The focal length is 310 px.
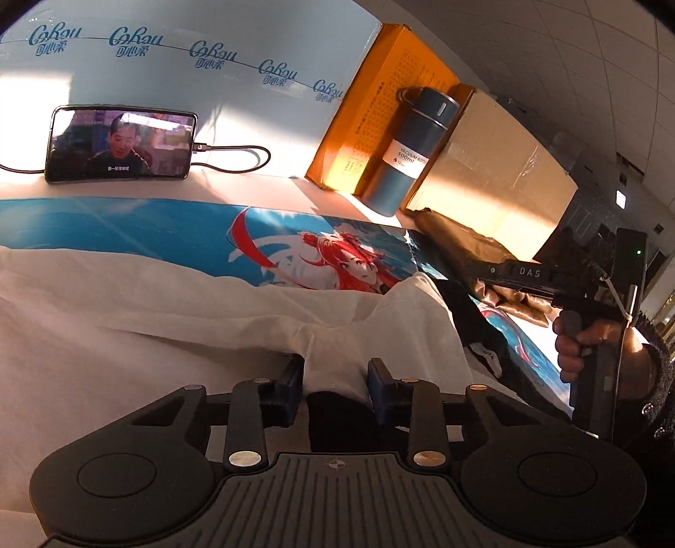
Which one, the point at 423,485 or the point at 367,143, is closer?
the point at 423,485

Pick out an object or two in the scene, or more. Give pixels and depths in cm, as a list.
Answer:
- phone [120,143]: 22.8 cm
- anime-print mat [177,227]: 23.1 cm
- white garment [126,320]: 13.8 cm

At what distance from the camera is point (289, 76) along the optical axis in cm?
32.0

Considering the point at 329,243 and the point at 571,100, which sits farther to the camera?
the point at 571,100

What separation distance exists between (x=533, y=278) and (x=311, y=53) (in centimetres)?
35.9

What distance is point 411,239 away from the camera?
18.47 inches

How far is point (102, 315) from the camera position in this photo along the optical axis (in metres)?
0.132

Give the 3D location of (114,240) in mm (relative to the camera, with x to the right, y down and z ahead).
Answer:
(-163, -37, 184)

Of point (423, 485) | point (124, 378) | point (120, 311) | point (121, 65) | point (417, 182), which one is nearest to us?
point (423, 485)

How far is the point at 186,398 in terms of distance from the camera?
0.086m

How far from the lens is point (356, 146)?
17.74 inches

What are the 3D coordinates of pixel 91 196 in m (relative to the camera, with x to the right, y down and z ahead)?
(-0.220, -0.084, 0.206)

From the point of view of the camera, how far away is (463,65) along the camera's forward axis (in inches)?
161.81

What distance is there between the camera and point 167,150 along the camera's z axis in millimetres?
271

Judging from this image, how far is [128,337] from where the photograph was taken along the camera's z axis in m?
0.133

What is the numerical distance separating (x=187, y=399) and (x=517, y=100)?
6474 millimetres

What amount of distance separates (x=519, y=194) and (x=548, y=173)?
0.101 m

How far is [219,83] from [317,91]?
0.142m
